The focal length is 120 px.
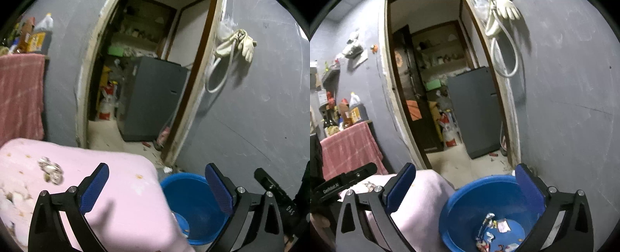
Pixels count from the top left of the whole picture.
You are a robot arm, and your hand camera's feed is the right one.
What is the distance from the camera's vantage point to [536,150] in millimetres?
711

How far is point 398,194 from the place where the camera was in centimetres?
7.0

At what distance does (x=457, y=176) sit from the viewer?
1.04 m

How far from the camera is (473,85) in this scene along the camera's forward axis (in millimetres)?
1027

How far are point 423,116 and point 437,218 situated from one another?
4.686 ft

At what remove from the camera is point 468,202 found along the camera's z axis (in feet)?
1.11

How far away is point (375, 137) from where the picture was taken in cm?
70.0

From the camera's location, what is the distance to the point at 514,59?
609 millimetres

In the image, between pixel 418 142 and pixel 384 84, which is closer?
pixel 384 84

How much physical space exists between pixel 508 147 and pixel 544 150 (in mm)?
311

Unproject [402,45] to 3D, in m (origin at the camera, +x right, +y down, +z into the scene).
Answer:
(-0.884, -1.203, 1.212)

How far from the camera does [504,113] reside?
31.07 inches

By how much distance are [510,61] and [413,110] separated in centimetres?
130.6

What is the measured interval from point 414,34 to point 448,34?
2.066ft

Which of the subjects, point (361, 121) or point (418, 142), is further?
point (418, 142)

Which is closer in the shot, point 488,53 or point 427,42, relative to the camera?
point 488,53

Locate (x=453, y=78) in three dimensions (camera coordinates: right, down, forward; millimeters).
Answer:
(-88, -451, 984)

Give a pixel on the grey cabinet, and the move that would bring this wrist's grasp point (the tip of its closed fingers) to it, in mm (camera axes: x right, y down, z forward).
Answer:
(475, 110), offset (101, -210, 957)
